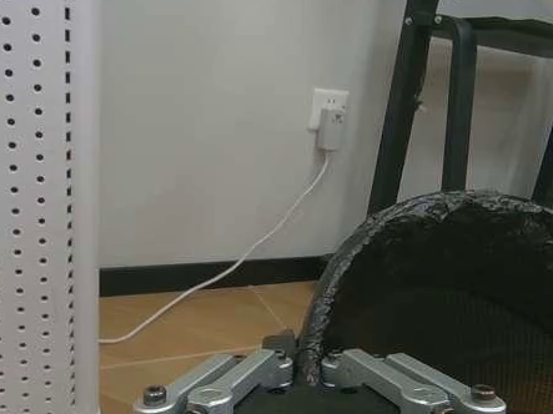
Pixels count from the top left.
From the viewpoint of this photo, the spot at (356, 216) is 1.172 m away.
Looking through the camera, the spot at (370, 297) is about 0.267 m away.
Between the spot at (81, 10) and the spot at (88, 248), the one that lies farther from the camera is the spot at (88, 248).
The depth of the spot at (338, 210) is 1.145 m.
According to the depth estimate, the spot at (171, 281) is 1.010 m from the camera.
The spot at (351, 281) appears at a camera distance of 0.244 m.
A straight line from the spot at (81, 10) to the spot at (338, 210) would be 0.858 m long.
